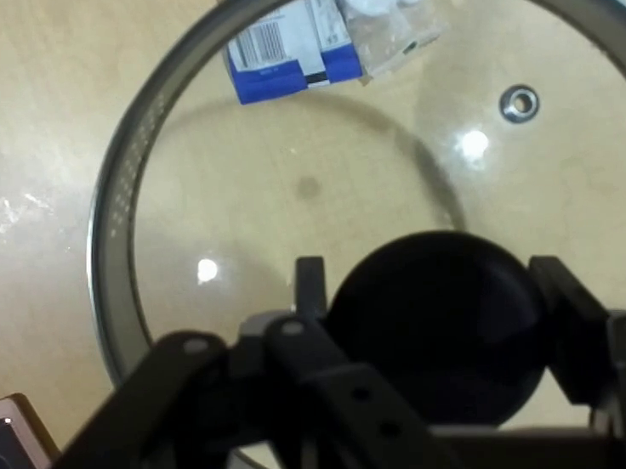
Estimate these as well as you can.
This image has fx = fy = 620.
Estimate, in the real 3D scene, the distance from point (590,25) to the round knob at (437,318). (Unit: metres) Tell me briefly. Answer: The 3D distance between point (590,25) and the round knob at (437,318) comes to 0.120 m.
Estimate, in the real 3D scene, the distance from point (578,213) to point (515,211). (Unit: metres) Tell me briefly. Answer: The 3D distance between point (578,213) and point (515,211) comes to 0.036 m.
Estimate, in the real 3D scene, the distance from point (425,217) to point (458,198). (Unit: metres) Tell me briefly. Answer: The 3D distance between point (425,217) and point (458,198) comes to 0.022 m.
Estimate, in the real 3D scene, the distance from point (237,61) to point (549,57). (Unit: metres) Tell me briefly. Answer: The 3D distance between point (237,61) and point (549,57) comes to 0.172 m.
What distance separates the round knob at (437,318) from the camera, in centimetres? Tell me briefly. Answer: From the viewpoint of this photo, the round knob at (437,318) is 14.1 cm away.
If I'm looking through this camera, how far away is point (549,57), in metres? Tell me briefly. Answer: From the viewpoint of this photo, point (549,57) is 0.341 m away.
